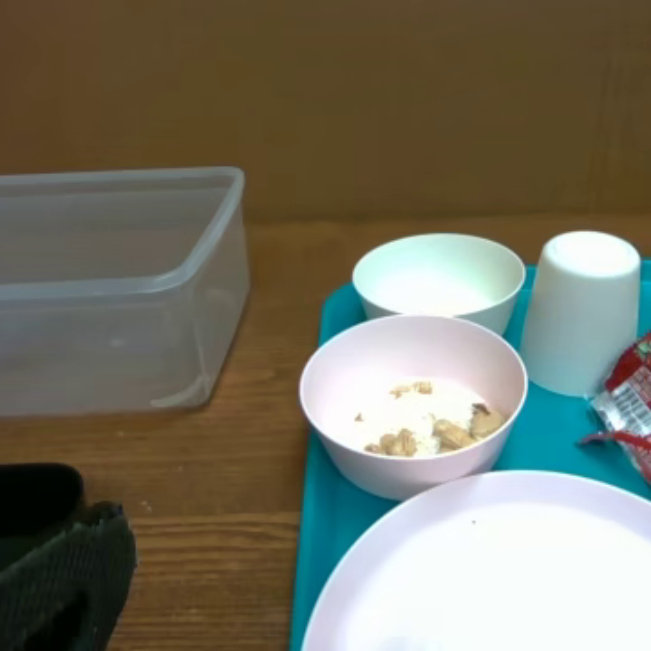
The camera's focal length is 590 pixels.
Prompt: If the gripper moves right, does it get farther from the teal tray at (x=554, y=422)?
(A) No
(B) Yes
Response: (A)

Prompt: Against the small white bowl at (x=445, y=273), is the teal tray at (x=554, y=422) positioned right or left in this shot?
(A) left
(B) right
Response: (B)

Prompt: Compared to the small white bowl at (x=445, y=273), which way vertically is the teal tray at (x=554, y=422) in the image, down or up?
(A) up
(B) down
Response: (B)

